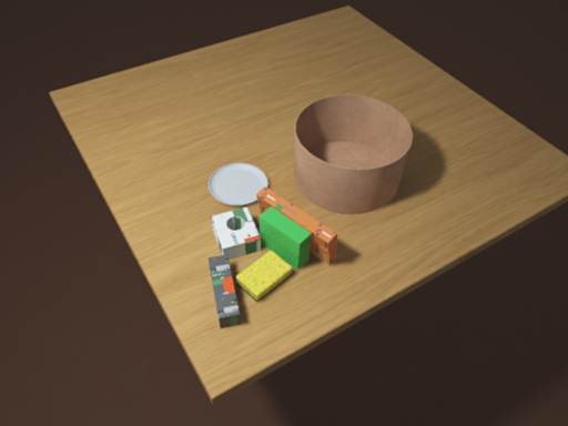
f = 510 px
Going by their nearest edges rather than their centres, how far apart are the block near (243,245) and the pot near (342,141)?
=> About 13.8 cm.
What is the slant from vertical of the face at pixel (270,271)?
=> About 90°.
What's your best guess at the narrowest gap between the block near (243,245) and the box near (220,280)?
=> About 1.2 cm.
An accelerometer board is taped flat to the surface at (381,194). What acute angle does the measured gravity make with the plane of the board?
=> About 3°.
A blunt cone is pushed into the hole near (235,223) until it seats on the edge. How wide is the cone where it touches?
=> About 3.8 cm.
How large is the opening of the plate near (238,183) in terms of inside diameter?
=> About 12.7 cm.
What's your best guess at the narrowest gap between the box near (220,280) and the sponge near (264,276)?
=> About 0.8 cm.
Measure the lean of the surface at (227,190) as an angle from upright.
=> About 90°.
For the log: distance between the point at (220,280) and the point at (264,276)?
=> About 8.2 cm.
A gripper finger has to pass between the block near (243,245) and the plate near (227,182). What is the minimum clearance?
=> About 3.5 cm.
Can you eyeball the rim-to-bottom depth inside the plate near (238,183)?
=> About 0.9 cm.
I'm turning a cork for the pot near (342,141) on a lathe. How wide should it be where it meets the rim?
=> About 24.1 cm.
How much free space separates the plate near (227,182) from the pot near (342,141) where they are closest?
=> About 6.2 cm.
